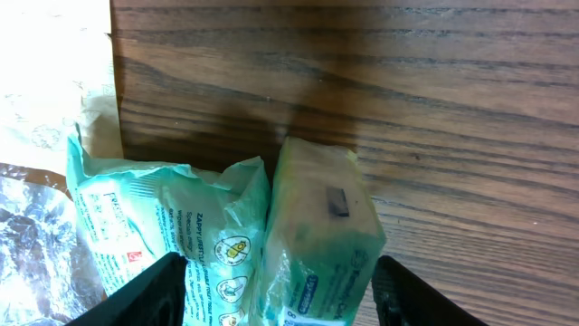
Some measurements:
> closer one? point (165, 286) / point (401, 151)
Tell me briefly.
Point (165, 286), I think.
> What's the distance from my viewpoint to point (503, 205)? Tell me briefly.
Estimated at 4.2 inches.
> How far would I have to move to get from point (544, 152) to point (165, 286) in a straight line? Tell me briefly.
I get 4.9 inches.
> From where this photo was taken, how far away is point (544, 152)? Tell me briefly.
Roughly 3.8 inches.
